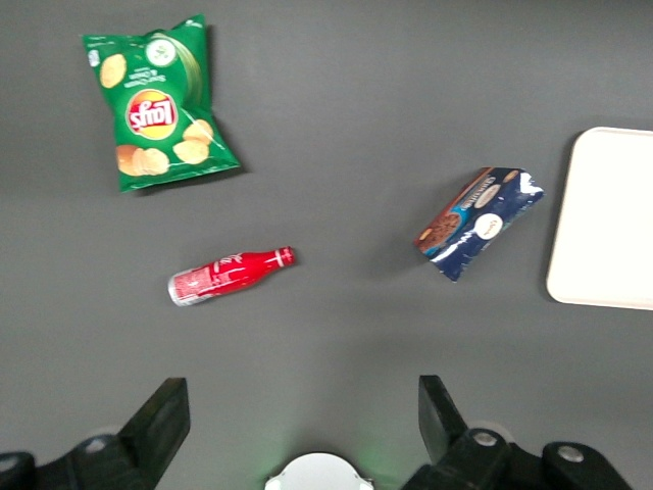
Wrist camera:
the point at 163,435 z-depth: 12.7 centimeters
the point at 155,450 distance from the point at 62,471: 2.6 centimeters
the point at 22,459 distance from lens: 9.8 centimeters
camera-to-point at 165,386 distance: 13.9 centimeters
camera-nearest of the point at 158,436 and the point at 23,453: the point at 23,453
